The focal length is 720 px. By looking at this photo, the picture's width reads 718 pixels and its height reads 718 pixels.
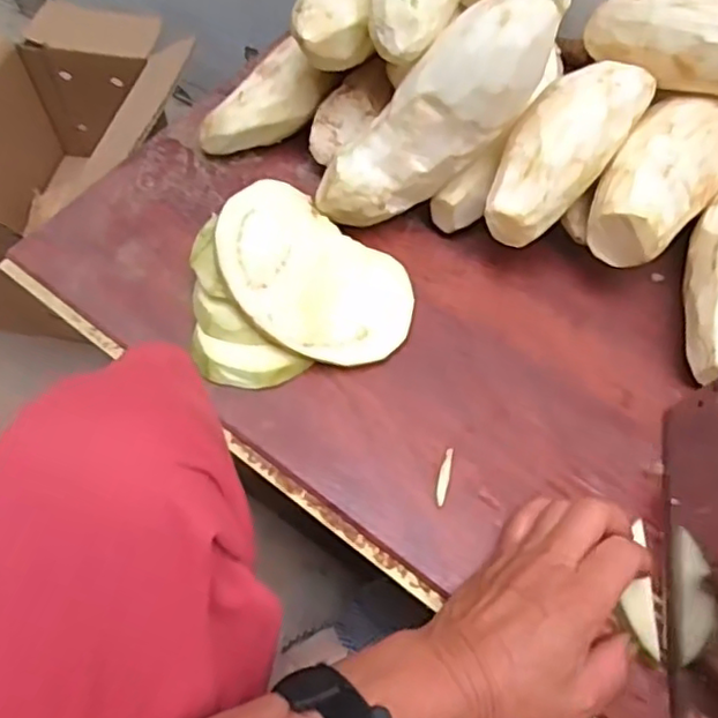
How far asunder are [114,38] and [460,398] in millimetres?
558

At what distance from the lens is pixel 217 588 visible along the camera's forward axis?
12.67 inches

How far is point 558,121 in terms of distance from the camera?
0.450 m

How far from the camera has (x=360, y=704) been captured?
0.320 meters

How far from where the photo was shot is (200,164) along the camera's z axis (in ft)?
1.770

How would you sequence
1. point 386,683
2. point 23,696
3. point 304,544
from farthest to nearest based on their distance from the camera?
point 304,544 > point 386,683 > point 23,696

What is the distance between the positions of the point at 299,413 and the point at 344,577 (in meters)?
0.285

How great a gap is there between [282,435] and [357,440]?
4.7cm

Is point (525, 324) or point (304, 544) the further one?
point (304, 544)

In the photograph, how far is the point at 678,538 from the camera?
426mm

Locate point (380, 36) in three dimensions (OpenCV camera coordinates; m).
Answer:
(0.013, -0.200, 0.439)

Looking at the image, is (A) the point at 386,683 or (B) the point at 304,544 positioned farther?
(B) the point at 304,544

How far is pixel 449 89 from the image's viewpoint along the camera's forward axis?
0.430 metres

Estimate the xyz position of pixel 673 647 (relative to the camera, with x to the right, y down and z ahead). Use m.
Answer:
(0.171, 0.156, 0.403)

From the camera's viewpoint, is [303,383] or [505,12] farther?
[303,383]

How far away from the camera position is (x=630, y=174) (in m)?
0.459

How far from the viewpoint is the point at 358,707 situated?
320 millimetres

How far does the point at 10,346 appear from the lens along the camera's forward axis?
80.8 centimetres

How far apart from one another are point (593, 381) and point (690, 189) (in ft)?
0.449

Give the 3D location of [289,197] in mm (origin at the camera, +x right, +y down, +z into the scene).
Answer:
(-46, -106, 471)

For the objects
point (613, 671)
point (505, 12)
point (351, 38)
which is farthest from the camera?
point (351, 38)

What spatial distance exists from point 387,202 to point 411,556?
0.228 metres

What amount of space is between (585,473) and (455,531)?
90 mm
